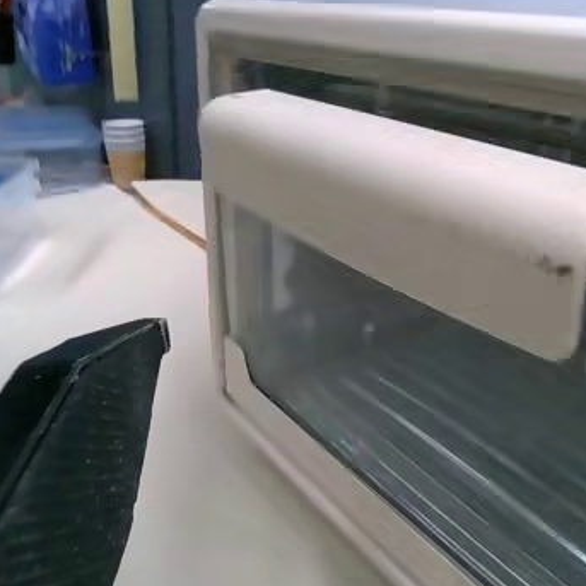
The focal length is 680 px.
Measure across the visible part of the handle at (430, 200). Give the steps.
Real span ~ 3.5 cm
Opposite edges: (407, 295), (447, 136)
Apparent span = sqrt((447 - 407)**2 + (295 - 136)**2) = 164 px
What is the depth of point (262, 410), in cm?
27.0
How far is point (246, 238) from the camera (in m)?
0.253
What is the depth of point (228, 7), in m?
0.236
